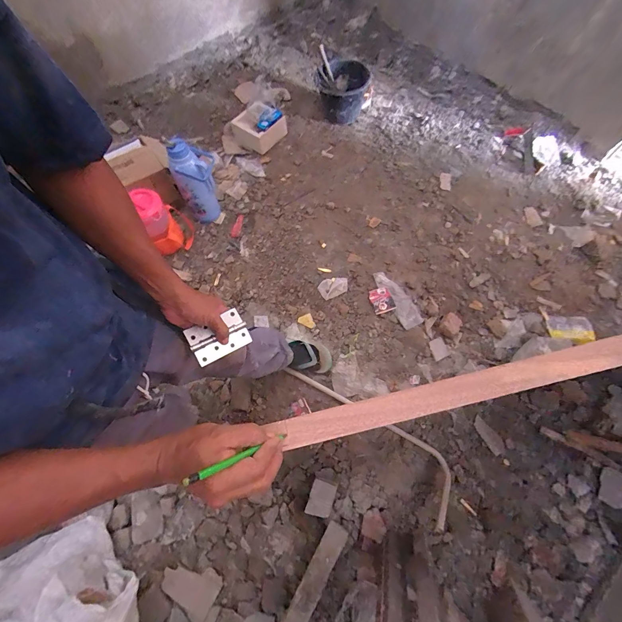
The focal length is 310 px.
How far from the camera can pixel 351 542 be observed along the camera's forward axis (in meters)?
0.990

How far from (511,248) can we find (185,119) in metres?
1.683

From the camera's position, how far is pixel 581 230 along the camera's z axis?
1.351 metres

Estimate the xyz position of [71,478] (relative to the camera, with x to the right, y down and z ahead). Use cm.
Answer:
(-23.1, 16.1, 30.3)

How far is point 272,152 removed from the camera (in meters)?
1.598

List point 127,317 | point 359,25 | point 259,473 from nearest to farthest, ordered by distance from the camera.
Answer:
point 259,473, point 127,317, point 359,25

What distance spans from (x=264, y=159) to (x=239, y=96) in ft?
1.373

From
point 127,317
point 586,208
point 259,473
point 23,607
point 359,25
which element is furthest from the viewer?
point 359,25

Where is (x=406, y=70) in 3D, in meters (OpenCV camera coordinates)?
(0.459, -1.155, 1.506)

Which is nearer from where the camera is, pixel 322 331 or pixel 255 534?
pixel 255 534

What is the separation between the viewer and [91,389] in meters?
0.395

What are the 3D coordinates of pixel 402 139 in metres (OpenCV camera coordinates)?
(0.447, -0.836, 1.528)

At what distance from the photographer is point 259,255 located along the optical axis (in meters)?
1.386

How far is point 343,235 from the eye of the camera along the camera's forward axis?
4.620 ft

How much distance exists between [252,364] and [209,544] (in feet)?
1.957

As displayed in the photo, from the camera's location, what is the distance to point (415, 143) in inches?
60.17

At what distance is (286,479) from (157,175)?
1284 mm

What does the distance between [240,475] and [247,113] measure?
1599 millimetres

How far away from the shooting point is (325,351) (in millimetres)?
1197

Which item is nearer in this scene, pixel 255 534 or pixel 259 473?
pixel 259 473

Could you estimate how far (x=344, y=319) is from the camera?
1.276 meters

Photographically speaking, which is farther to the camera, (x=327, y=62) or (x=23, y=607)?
(x=327, y=62)

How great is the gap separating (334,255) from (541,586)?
4.120ft
